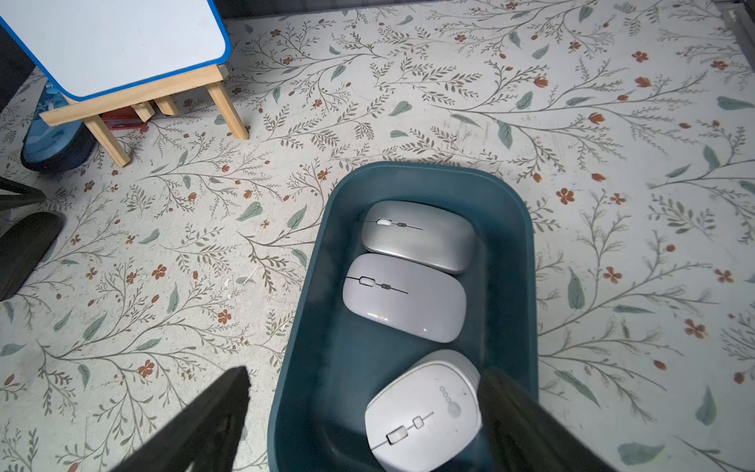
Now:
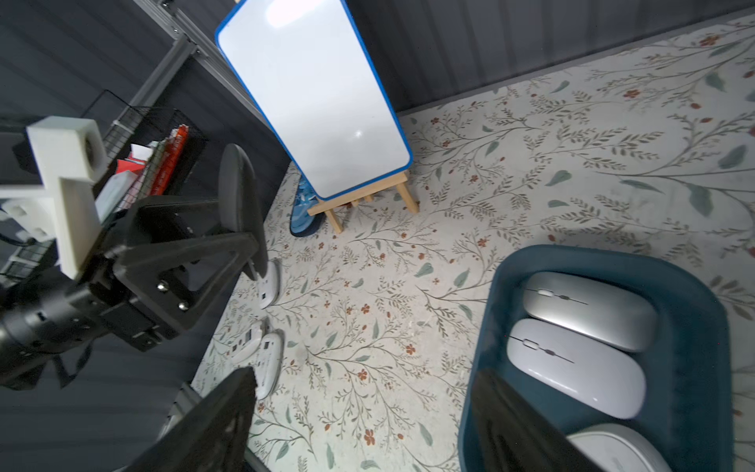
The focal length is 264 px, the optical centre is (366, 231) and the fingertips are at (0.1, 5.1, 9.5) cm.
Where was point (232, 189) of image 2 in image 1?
out of view
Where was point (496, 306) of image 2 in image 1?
[331, 244]
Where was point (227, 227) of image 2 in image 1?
out of view
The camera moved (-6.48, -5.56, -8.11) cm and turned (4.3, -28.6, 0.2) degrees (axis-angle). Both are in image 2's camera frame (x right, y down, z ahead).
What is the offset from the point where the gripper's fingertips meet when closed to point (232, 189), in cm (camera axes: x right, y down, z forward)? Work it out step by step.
Same point in image 1: out of view, so can't triangulate
Depth by eye ≈ 19.2 cm
Right of the camera ≈ -9.7 cm
Down from the camera ≈ -2.8 cm
Offset = (right, down, depth) − fingertips = (-9.7, -2.8, 19.2) − (0.1, 5.1, 9.5) = (-9.8, -7.9, 9.7) cm
Between the fingers? no
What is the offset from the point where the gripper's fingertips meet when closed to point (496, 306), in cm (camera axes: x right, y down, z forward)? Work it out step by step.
Same point in image 1: (331, 244)
Lens distortion: small, but non-square pixels can throw off triangulation
Depth by eye ≈ 29.9 cm
Right of the camera ≈ 14.8 cm
Down from the camera ≈ 7.9 cm
Offset = (right, down, depth) − fingertips = (14.8, 7.9, 29.9) − (0.1, 5.1, 9.5) = (14.7, 2.8, 20.4) cm
Between the fingers? no
